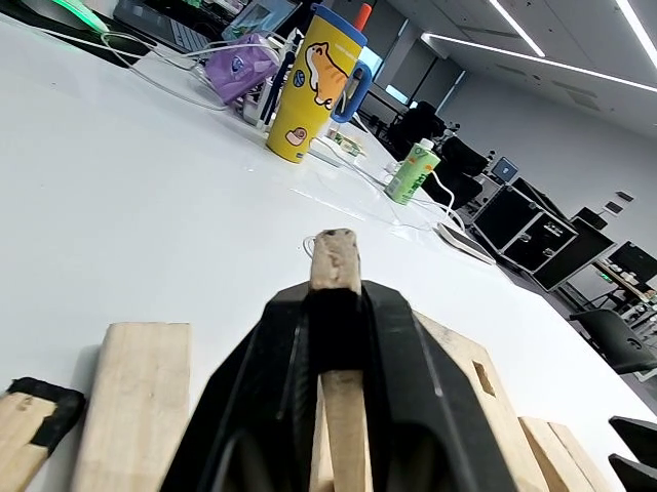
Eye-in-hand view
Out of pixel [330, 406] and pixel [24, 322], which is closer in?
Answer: pixel [330, 406]
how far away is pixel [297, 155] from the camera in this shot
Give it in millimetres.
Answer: 535 millimetres
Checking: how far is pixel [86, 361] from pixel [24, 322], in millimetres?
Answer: 33 millimetres
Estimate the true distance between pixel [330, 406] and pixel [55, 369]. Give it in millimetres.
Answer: 128 millimetres
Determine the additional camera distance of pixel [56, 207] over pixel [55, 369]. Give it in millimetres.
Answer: 66 millimetres
